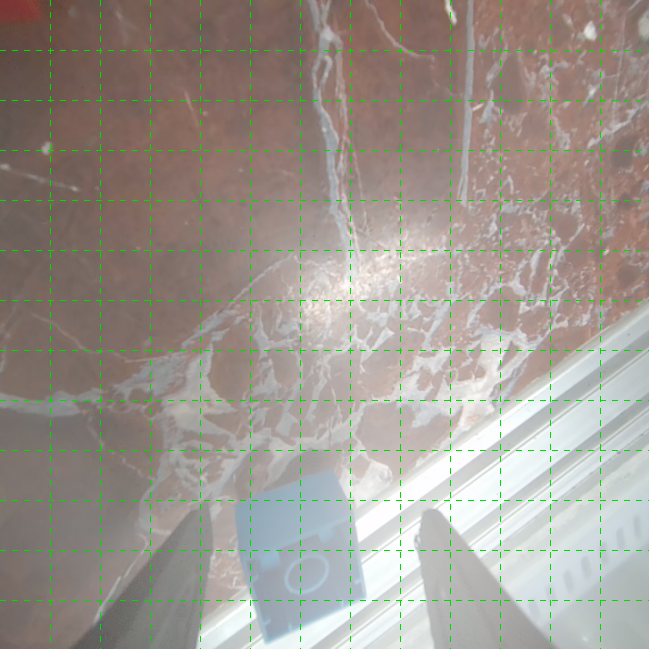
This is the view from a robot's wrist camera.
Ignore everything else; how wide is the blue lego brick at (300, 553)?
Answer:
about 0.032 metres
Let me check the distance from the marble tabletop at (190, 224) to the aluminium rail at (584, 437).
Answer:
about 0.174 metres
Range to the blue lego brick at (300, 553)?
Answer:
about 0.101 metres
